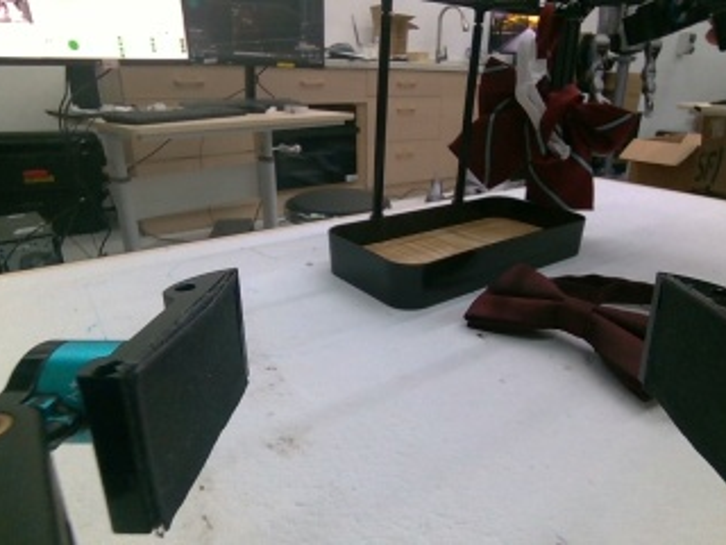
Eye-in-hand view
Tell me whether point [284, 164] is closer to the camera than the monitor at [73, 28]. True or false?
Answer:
false
